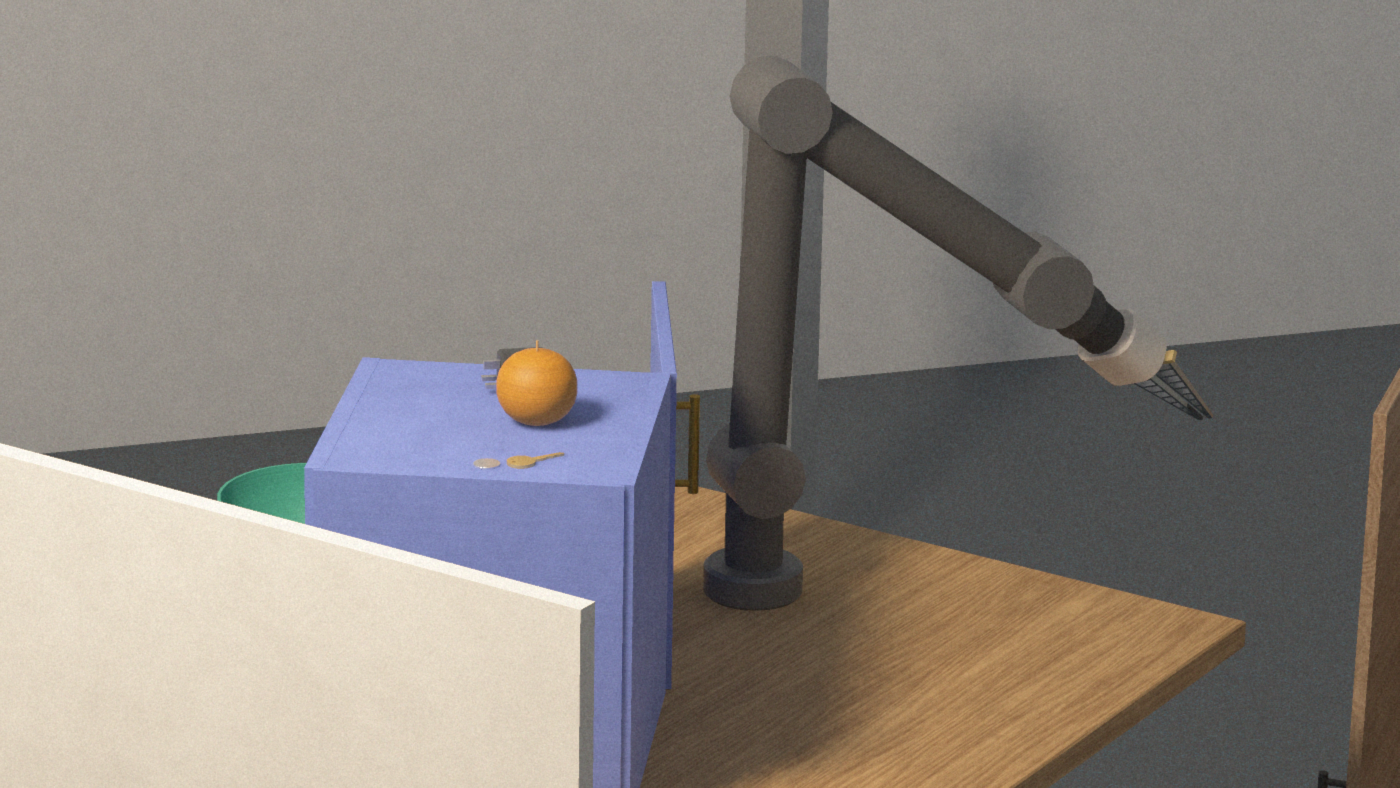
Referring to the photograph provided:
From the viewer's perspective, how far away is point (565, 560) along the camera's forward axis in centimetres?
396.5

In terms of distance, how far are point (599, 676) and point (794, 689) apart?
393 millimetres

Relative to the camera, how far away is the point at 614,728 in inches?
158.08

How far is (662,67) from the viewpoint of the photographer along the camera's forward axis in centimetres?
730.0

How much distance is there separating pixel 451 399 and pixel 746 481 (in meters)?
0.449

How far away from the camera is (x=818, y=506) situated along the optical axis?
23.015 feet

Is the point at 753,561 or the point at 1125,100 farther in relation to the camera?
the point at 1125,100

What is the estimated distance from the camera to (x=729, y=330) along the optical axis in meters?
7.496

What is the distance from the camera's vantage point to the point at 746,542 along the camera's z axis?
4528 millimetres

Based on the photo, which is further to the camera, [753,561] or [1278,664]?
[1278,664]

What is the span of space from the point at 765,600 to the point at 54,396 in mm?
2853

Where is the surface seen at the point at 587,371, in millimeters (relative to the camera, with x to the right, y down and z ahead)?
(-107, -21, 4222)

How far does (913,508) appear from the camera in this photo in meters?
7.014

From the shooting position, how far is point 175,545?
361.9 cm

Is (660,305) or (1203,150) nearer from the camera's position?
(660,305)

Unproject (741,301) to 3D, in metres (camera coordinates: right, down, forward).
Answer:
(0.042, -0.093, 4.459)

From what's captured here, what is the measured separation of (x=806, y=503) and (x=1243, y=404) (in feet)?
4.042
